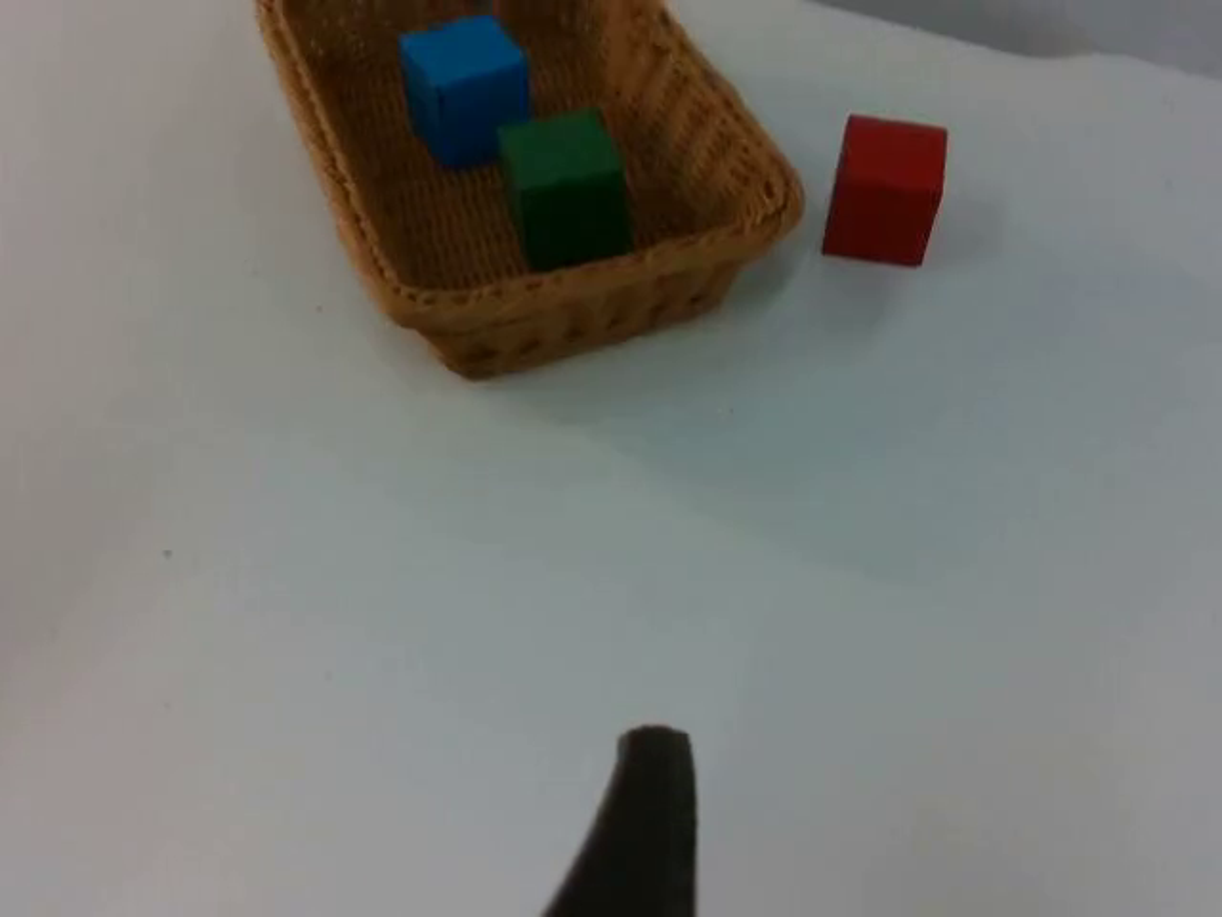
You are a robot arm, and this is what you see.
The red cube at pixel (883, 186) is roughly 5 cm across.
In the real scene, the red cube at pixel (883, 186) and the blue cube at pixel (463, 86) are separated by 20 cm, point to point.
In camera coordinates, the basket has a depth of 50 cm.
From the basket at pixel (575, 316) to the green cube at pixel (564, 182) it is 6 cm.
